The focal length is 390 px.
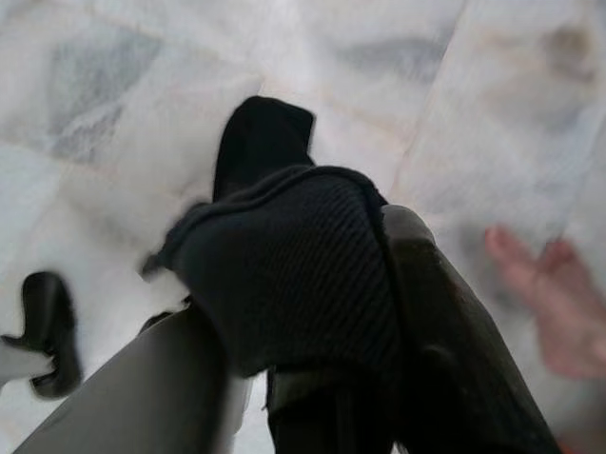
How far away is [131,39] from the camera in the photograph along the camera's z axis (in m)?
0.63

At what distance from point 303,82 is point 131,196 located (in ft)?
1.12

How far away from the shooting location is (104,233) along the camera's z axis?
61.7 cm

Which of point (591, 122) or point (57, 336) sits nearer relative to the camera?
point (57, 336)

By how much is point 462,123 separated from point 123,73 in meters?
0.59

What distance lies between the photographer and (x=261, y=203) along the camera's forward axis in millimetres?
75

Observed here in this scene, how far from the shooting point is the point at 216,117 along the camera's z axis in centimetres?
64.7

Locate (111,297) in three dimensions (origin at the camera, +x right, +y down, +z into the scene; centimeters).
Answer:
(-30.1, 11.1, 61.3)

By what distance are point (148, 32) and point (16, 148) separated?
0.915ft

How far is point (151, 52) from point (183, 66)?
0.06 metres

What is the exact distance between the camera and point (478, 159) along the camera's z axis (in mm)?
700

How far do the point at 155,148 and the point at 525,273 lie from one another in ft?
2.12

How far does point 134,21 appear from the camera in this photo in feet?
2.08

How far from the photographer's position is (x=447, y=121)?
2.284ft

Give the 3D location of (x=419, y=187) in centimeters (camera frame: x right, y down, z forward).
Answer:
(20.5, -7.1, 68.4)

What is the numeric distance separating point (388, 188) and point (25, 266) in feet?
1.96

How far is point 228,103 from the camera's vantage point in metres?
0.65

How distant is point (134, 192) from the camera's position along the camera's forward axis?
2.055 feet

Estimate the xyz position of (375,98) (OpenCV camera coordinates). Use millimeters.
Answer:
(128, -226, 680)
